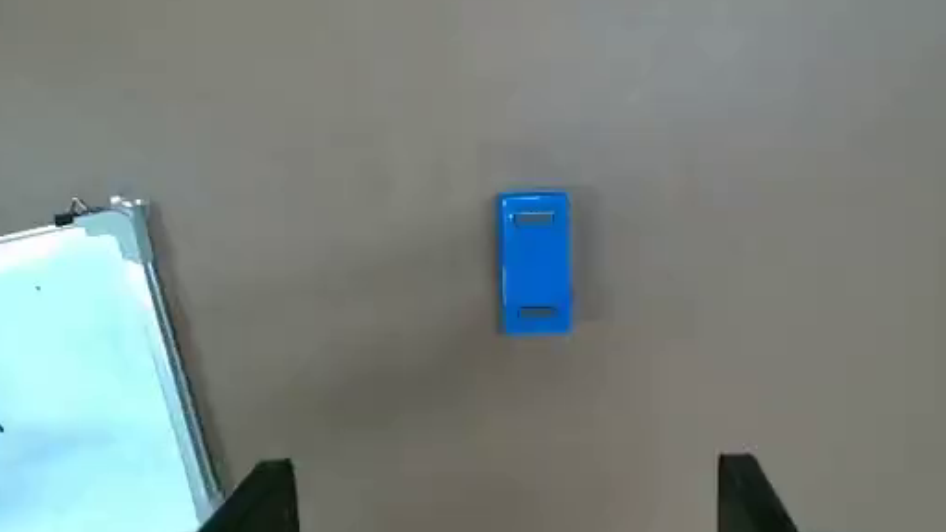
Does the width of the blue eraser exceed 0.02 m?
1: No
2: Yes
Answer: 2
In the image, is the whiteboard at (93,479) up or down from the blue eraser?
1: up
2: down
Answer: 2
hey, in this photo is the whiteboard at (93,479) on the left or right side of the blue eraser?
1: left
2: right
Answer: 1
